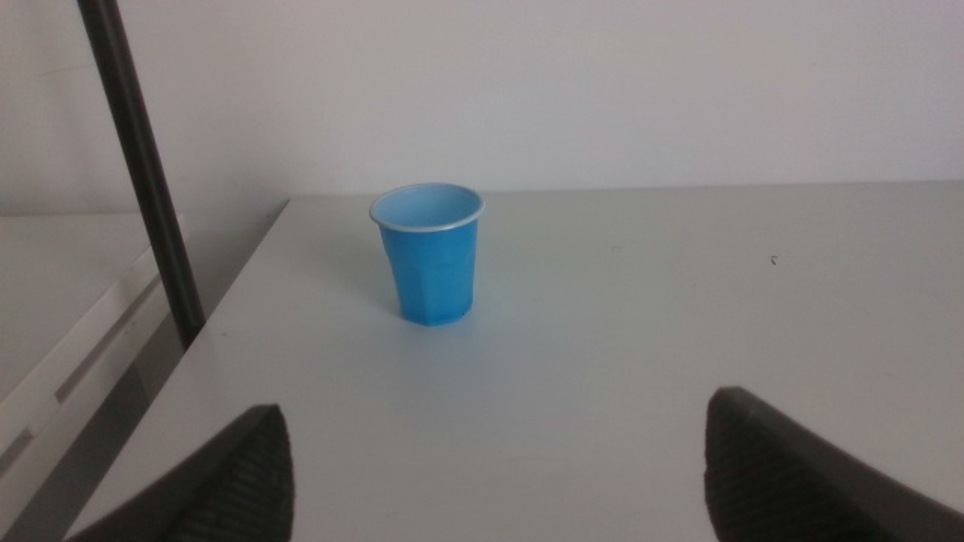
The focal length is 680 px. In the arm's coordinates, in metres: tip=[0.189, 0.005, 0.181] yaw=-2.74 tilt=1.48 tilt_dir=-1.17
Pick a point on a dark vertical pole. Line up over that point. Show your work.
Dark vertical pole: pixel (143, 166)
Spot straight below the gripper: below the picture
Offset right in the picture ≈ -0.204 m
Offset up in the picture ≈ 0.304 m
Picture right, in the arm's axes = (cos(yaw), sin(yaw)) = (cos(-2.74), sin(-2.74)) = (-0.920, -0.391)
Picture up, in the arm's axes = (-sin(yaw), cos(yaw)) = (0.391, -0.920)
Move = offset right × picture right + offset up × picture up = -0.204 × (-0.920, -0.391) + 0.304 × (0.391, -0.920) = (0.307, -0.200) m
New position = tip + move = (0.189, 0.005) + (0.307, -0.200) = (0.496, -0.195) m
Distance to move = √(0.307² + (-0.200)²) = 0.366 m
Lined up already (within 0.02 m)? 0.366 ≥ 0.02, so no
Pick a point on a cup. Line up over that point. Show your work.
Cup: pixel (430, 250)
Spot straight below the gripper: below the picture
Offset right in the picture ≈ -0.036 m
Offset up in the picture ≈ 0.277 m
Picture right, in the arm's axes = (cos(yaw), sin(yaw)) = (cos(-2.74), sin(-2.74)) = (-0.920, -0.391)
Picture up, in the arm's axes = (-sin(yaw), cos(yaw)) = (0.391, -0.920)
Move = offset right × picture right + offset up × picture up = -0.036 × (-0.920, -0.391) + 0.277 × (0.391, -0.920) = (0.141, -0.241) m
New position = tip + move = (0.189, 0.005) + (0.141, -0.241) = (0.330, -0.236) m
Distance to move = √(0.141² + (-0.241)²) = 0.279 m
Lined up already (within 0.02 m)? 0.279 ≥ 0.02, so no
